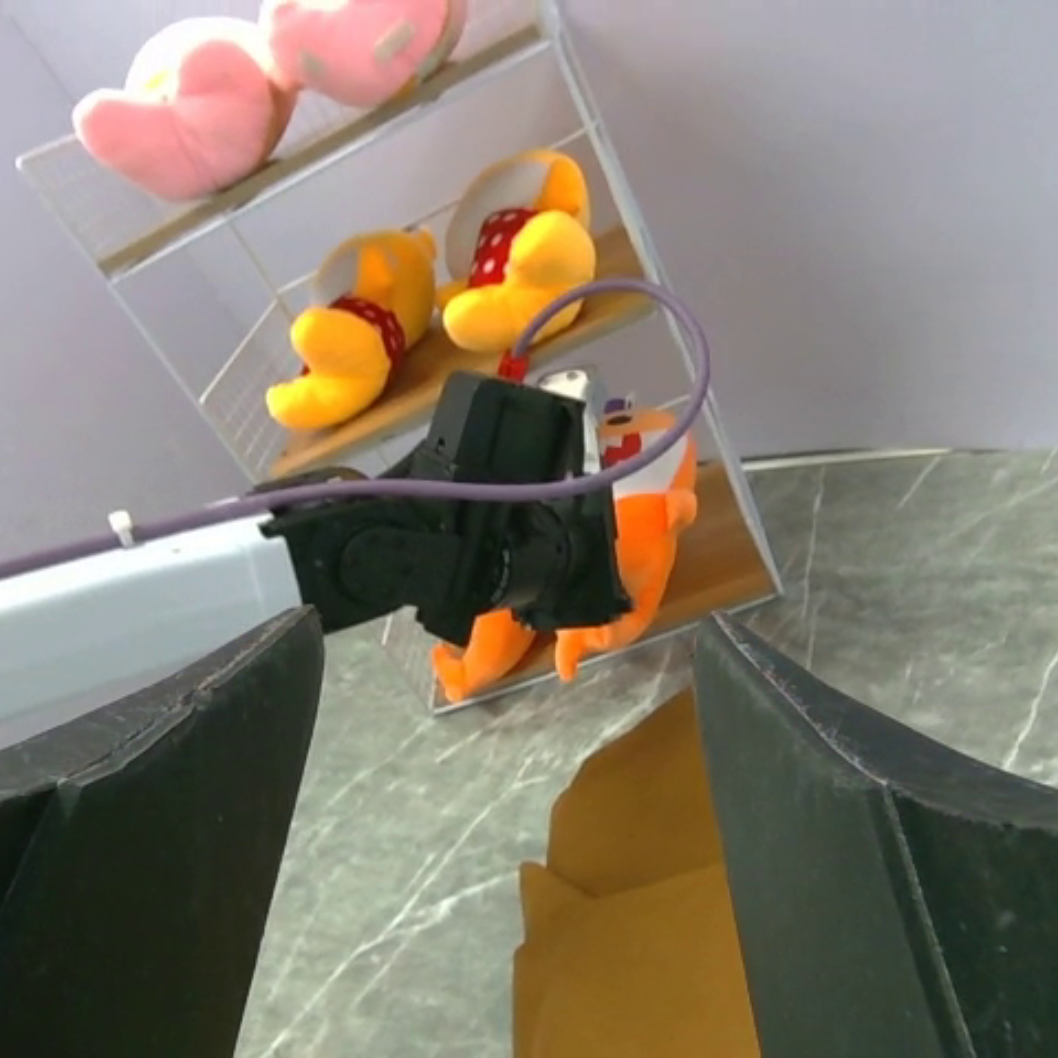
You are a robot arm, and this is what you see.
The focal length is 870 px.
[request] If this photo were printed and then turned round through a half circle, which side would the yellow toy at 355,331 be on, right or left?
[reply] right
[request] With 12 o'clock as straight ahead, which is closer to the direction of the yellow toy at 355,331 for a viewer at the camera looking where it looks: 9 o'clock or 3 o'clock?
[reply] 9 o'clock
